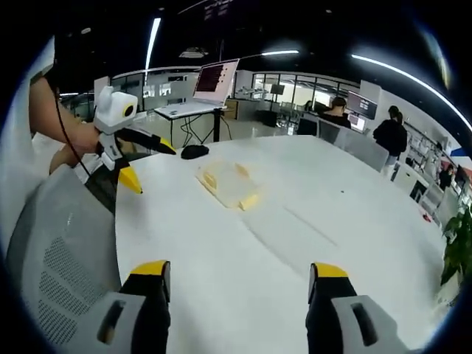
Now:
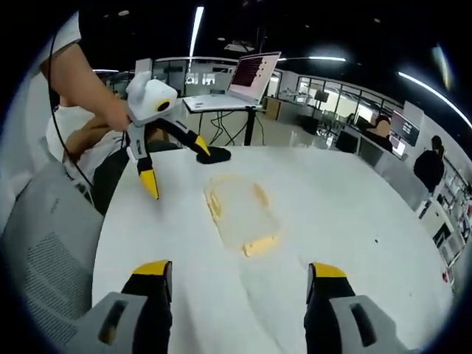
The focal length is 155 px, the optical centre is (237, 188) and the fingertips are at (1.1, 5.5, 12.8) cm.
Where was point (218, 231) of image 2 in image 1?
[216, 199]
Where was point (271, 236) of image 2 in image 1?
[258, 195]
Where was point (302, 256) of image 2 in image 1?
[286, 205]
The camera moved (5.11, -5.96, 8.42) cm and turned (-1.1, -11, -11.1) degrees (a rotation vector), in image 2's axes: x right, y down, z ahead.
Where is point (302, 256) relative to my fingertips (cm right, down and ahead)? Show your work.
In image 1: (286, 205)
Lens distortion: too large to triangulate
Depth ≈ 23.2 cm
Right of the camera ≈ 11.2 cm
Down from the camera ≈ 11.6 cm
Offset = (right, down, depth) − fingertips = (11.2, 11.6, 23.2) − (1.1, 5.5, 12.8) = (10.1, 6.1, 10.4) cm
Between the fingers? no
